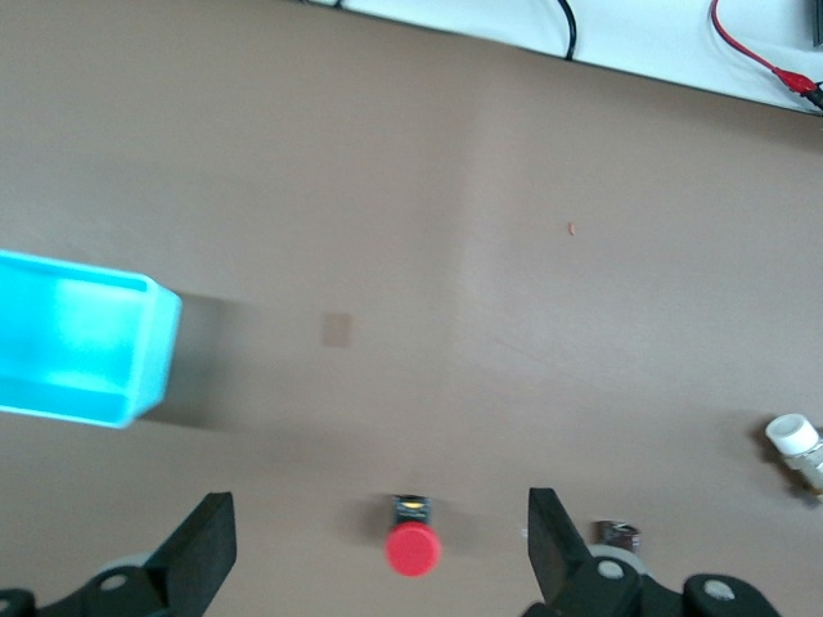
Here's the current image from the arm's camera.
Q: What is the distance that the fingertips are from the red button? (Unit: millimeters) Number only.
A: 222
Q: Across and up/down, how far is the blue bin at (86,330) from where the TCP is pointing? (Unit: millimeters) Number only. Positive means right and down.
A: -265, -26
